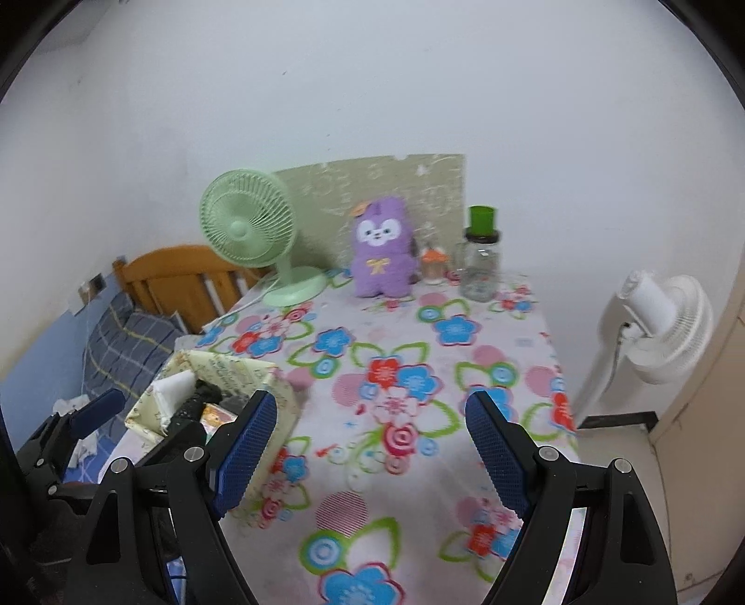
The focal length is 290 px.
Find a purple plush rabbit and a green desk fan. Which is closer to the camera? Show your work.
Purple plush rabbit: pixel (384, 263), depth ≈ 58.1 cm
Green desk fan: pixel (247, 215), depth ≈ 47.5 cm
Comparison: 47.5 < 58.1
Answer: green desk fan
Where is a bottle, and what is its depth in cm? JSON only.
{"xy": [477, 255], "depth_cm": 51.2}
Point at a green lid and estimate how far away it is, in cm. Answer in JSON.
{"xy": [482, 215], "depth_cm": 46.9}
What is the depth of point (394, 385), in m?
0.415
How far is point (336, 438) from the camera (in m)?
0.351
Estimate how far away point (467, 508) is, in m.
0.249
